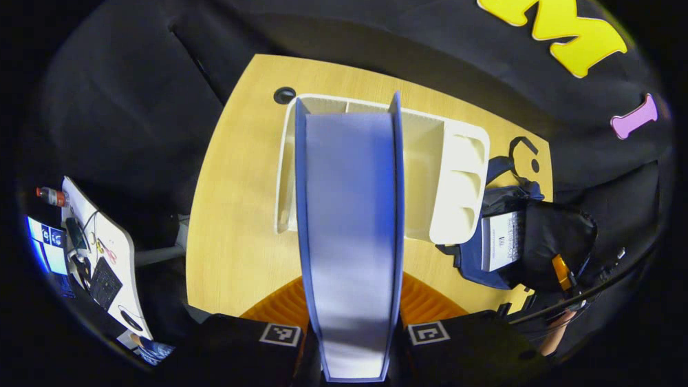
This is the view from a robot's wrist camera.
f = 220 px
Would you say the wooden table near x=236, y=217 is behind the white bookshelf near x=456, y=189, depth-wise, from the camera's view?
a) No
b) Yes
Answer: b
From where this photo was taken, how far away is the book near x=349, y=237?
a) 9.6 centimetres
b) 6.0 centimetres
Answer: a
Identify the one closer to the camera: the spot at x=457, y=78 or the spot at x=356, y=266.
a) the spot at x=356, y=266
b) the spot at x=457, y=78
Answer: a
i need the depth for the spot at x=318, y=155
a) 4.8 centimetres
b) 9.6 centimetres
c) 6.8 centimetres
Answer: b
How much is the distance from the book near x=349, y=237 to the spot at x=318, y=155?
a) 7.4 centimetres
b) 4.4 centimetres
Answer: b
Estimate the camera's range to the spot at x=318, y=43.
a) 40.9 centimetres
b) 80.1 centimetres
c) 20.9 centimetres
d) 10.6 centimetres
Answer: a
